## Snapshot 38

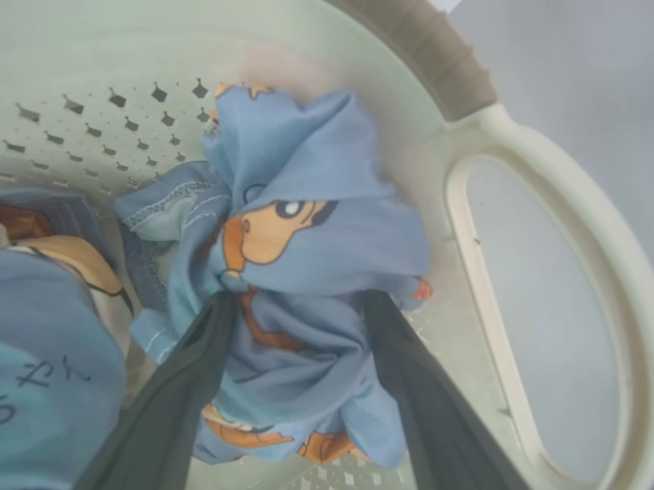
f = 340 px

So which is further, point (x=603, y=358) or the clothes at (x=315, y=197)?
Point (x=603, y=358).
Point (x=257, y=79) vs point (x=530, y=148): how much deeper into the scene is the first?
Roughly 2.2 cm.
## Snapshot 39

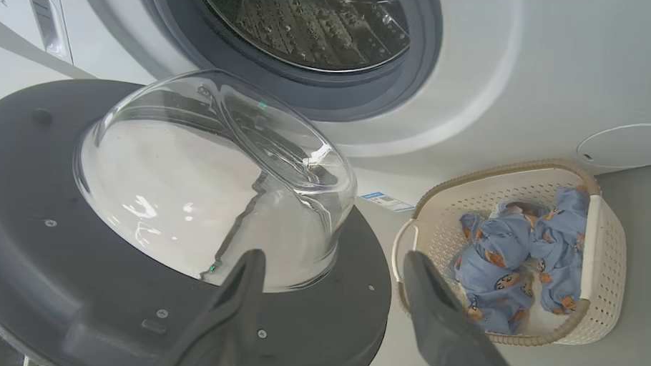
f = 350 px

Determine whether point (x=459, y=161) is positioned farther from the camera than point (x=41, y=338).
Yes.
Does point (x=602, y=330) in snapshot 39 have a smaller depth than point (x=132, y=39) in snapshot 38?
No.
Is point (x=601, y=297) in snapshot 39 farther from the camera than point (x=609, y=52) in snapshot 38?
Yes.
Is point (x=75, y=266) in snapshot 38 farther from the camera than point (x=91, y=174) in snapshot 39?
No.
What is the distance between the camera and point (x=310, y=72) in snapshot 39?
Roughly 54.6 cm.
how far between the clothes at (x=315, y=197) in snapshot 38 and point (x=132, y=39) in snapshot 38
Roughly 5.6 cm.
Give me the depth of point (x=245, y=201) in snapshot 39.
Roughly 27.1 cm.
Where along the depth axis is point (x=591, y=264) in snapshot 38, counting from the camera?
Roughly 6.7 cm.
